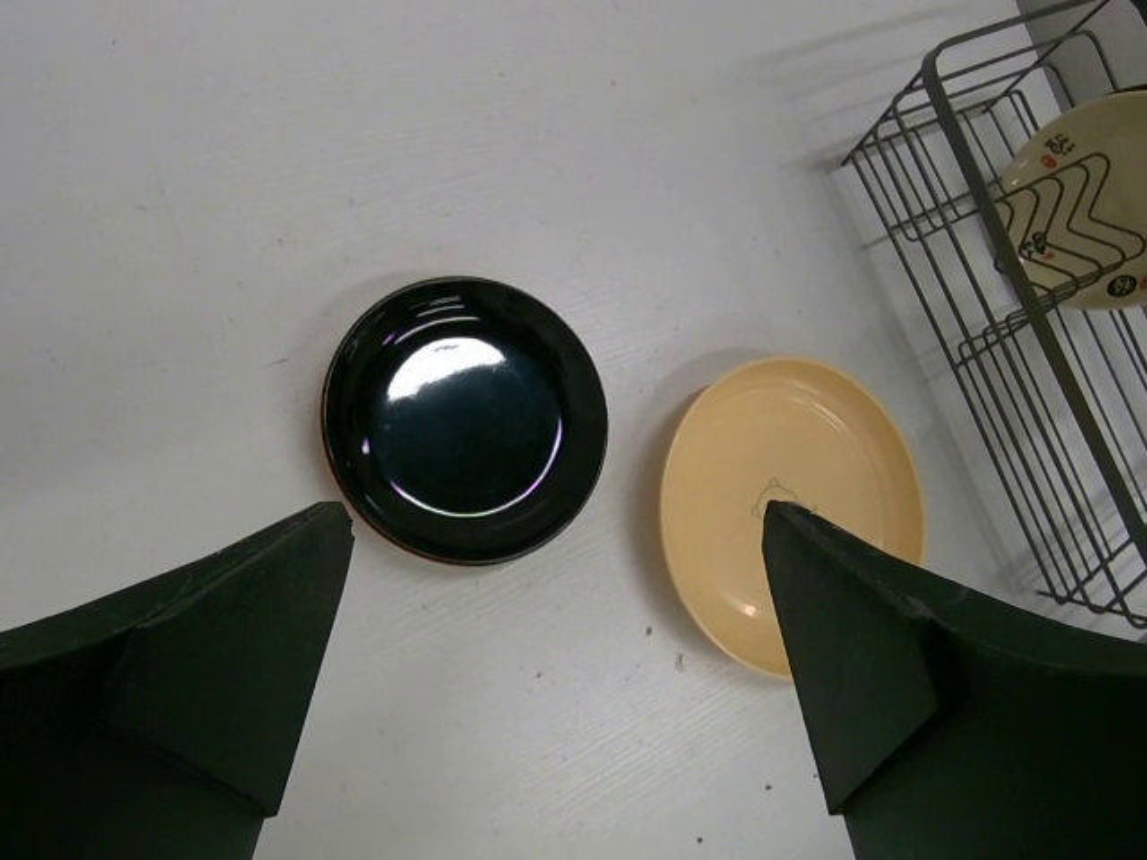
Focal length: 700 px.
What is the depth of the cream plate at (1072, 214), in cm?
50.7
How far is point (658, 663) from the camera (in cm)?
40.5
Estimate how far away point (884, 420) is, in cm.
46.1
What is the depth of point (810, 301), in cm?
49.0
